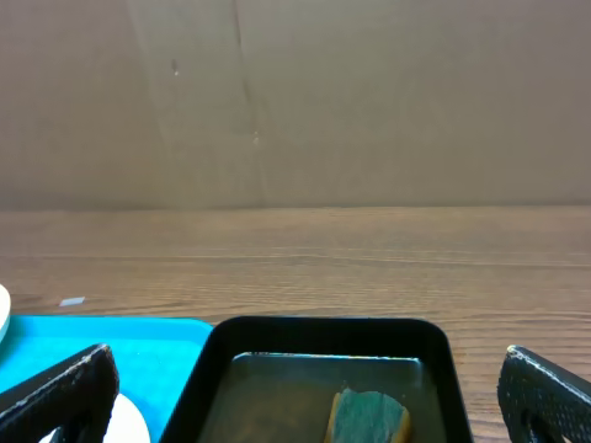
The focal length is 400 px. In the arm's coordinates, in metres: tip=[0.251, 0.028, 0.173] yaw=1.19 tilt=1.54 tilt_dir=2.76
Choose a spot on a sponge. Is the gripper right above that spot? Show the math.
Sponge: at (371, 419)
Going straight down, the gripper lands: below the image
Gap right in the image ≈ 0.029 m
Gap up in the image ≈ 0.101 m
Image right, in the arm's axes = (cos(yaw), sin(yaw)) = (cos(1.19), sin(1.19)) = (0.372, 0.928)
Image up, in the arm's axes = (-sin(yaw), cos(yaw)) = (-0.928, 0.372)
Move = gap right × image right + gap up × image up = 0.029 × (0.372, 0.928) + 0.101 × (-0.928, 0.372) = (-0.083, 0.064) m
Target = tip + move = (0.251, 0.028) + (-0.083, 0.064) = (0.168, 0.092) m
Length of the move = √((-0.083)² + 0.064²) = 0.105 m
Lined up (within 0.02 m)? 0.105 ≥ 0.02, so no
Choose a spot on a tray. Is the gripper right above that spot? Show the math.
Tray: at (277, 362)
Going straight down, the gripper lands: below the image
Gap right in the image ≈ -0.039 m
Gap up in the image ≈ 0.180 m
Image right, in the arm's axes = (cos(yaw), sin(yaw)) = (cos(1.19), sin(1.19)) = (0.372, 0.928)
Image up, in the arm's axes = (-sin(yaw), cos(yaw)) = (-0.928, 0.372)
Move = gap right × image right + gap up × image up = -0.039 × (0.372, 0.928) + 0.180 × (-0.928, 0.372) = (-0.182, 0.031) m
Target = tip + move = (0.251, 0.028) + (-0.182, 0.031) = (0.069, 0.059) m
Length of the move = √((-0.182)² + 0.031²) = 0.185 m
Lined up (within 0.02 m)? 0.185 ≥ 0.02, so no
